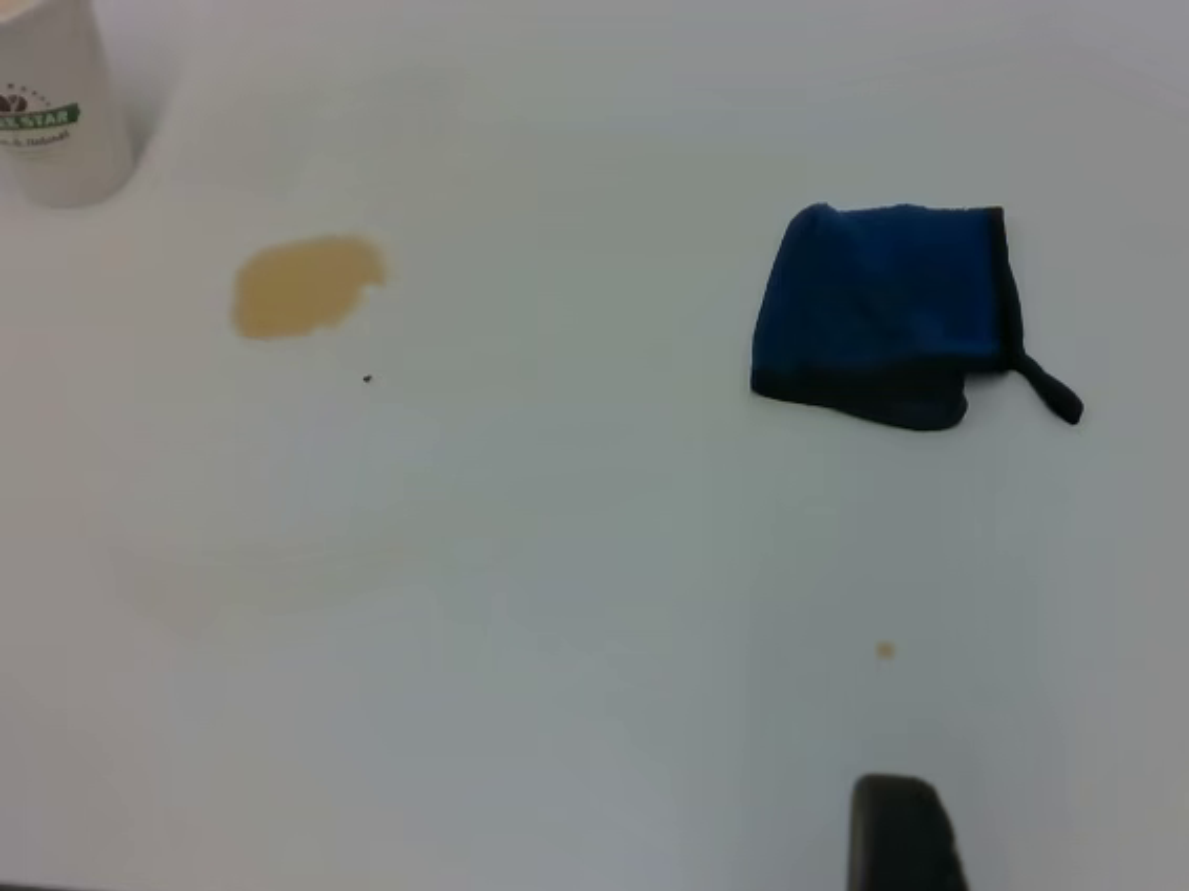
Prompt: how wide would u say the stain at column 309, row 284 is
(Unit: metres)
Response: 0.073 metres

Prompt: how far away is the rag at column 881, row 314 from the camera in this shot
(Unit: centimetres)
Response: 59.9 centimetres

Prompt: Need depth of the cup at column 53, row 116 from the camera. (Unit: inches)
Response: 23.7 inches

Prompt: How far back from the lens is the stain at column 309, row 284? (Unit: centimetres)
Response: 62.3 centimetres

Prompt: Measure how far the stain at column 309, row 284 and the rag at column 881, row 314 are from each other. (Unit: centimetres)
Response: 27.5 centimetres

